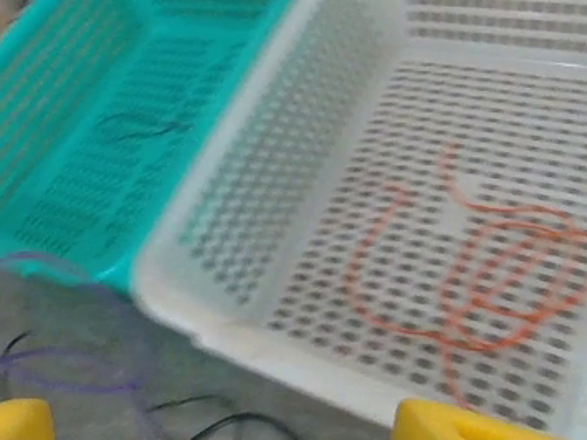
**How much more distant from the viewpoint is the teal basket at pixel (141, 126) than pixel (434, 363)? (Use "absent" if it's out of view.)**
183mm

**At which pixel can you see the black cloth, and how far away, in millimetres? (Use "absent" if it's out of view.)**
absent

